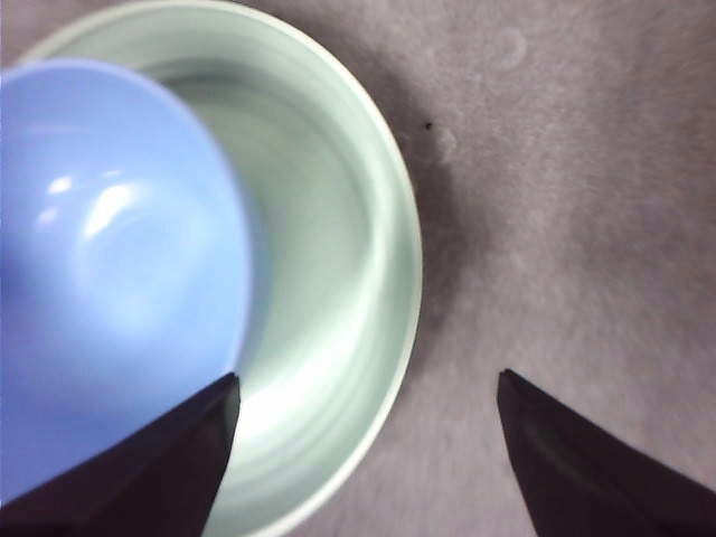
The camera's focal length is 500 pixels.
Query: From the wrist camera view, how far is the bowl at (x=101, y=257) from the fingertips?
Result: 5.9 in
